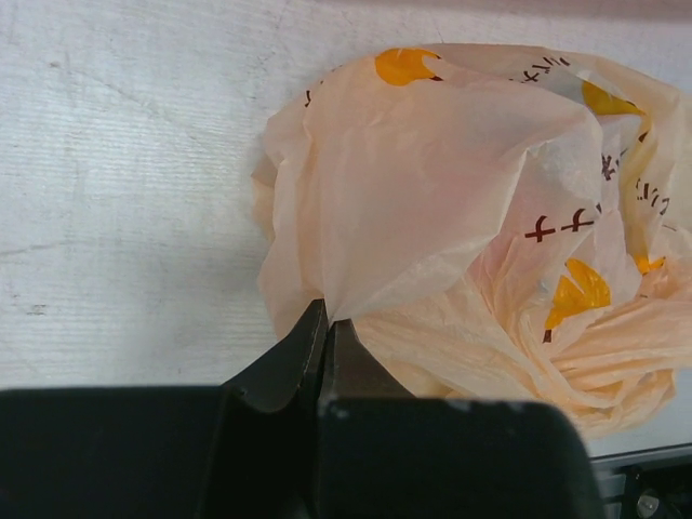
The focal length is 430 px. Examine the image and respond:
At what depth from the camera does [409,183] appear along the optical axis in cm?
14.5

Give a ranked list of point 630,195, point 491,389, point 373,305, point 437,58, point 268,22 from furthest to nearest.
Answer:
1. point 268,22
2. point 630,195
3. point 437,58
4. point 491,389
5. point 373,305

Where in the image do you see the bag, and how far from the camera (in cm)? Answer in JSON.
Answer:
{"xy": [455, 183], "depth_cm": 13.9}

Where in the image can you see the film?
(333, 311)

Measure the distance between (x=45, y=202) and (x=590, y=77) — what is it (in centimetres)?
29.0

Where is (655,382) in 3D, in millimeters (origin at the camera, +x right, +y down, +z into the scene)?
(143, 54, 192)

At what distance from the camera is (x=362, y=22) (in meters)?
0.27

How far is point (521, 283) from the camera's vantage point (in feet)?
0.50

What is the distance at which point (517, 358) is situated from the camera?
158mm

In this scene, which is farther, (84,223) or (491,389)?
(84,223)

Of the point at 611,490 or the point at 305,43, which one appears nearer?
the point at 305,43

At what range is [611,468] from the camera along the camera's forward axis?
1.302 ft

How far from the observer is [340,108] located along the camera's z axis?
0.17 meters

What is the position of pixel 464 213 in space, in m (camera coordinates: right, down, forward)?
(0.038, -0.016, 0.133)

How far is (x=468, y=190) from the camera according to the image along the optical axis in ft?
0.45

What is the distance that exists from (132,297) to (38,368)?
6.2cm

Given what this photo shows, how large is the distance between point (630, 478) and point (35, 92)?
1.825 feet

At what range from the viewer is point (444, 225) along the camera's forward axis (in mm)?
133

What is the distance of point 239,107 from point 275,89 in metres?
0.03
